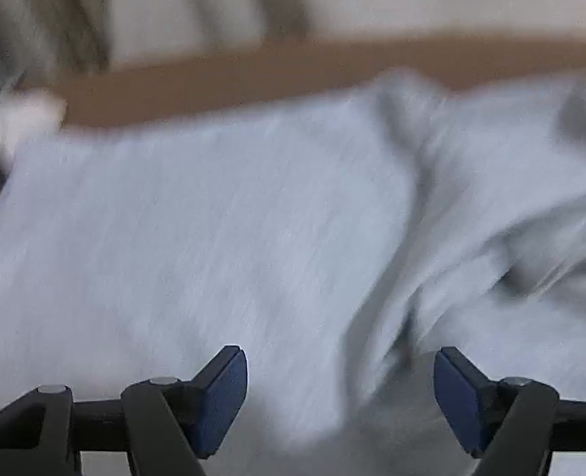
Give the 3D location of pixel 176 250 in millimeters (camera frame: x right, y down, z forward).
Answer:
(-63, 6, 275)

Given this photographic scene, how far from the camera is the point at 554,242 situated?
8.09 inches

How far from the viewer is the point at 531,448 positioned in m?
0.071

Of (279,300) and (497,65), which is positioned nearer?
(279,300)

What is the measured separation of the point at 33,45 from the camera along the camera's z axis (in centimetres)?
97.8

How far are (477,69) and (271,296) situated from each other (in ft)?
0.820

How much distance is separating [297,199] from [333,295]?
7.2 centimetres

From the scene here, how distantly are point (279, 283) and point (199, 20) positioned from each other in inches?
23.05

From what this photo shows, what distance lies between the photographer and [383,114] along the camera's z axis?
0.327 meters

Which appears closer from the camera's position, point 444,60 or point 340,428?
point 340,428

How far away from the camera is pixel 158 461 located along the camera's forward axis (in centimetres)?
7.3

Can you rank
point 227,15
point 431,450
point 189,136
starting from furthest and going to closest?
point 227,15 > point 189,136 > point 431,450

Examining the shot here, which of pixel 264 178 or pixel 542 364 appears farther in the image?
pixel 264 178

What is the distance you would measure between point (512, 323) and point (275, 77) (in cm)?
28.9

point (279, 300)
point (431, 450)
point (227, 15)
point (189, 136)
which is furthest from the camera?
point (227, 15)

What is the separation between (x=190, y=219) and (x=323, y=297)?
101 mm

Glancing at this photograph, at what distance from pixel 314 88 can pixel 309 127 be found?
0.062 metres

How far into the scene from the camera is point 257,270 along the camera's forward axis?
25.4 centimetres

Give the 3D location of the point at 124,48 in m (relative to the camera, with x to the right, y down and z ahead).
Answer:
(-0.279, -0.311, 0.773)

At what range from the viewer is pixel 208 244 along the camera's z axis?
274mm

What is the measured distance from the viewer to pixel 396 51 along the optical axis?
40.3 centimetres

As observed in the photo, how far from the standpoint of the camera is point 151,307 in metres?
0.250

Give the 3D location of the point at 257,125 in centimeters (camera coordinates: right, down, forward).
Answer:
(-2.5, -7.7, 34.7)
